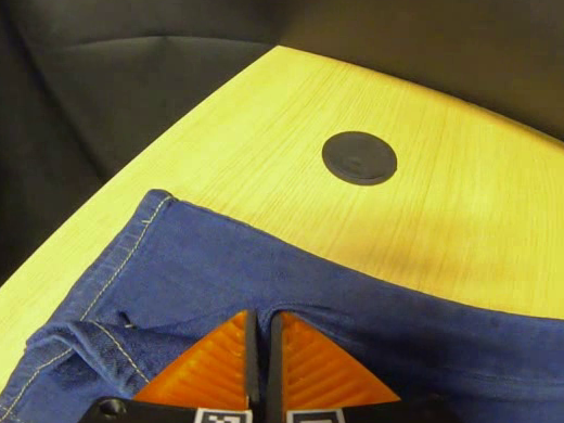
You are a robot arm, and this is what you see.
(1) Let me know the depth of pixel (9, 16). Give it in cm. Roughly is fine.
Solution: Around 34 cm.
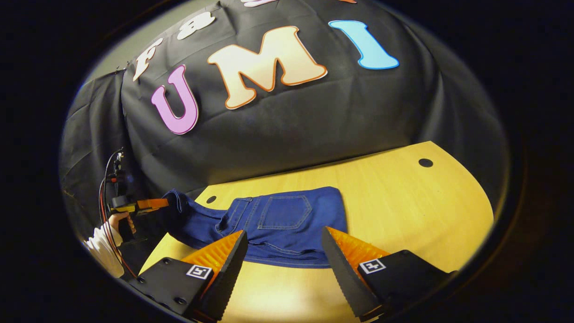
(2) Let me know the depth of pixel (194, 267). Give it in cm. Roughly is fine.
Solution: Around 6 cm.
